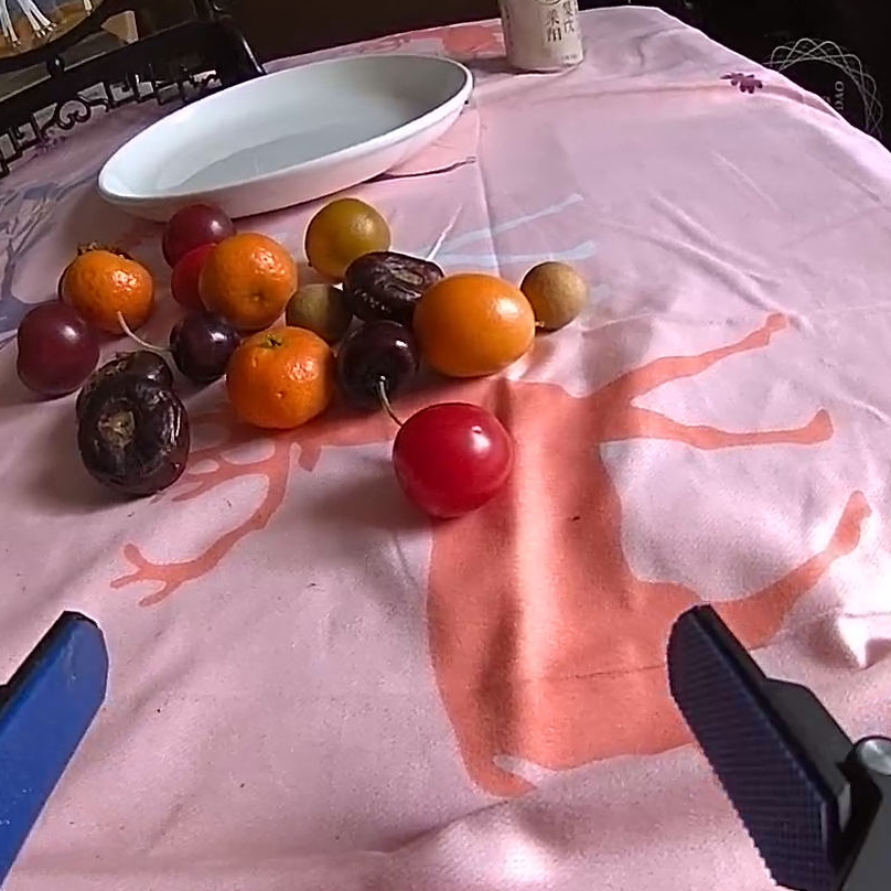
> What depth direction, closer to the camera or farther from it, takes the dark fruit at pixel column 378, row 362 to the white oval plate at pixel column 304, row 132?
farther
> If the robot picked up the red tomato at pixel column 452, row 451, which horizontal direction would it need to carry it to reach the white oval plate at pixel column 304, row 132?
left
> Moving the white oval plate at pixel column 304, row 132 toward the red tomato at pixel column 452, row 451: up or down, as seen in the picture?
down
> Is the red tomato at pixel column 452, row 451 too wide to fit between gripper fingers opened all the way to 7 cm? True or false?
False
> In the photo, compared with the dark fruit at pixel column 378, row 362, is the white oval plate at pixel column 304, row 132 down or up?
up
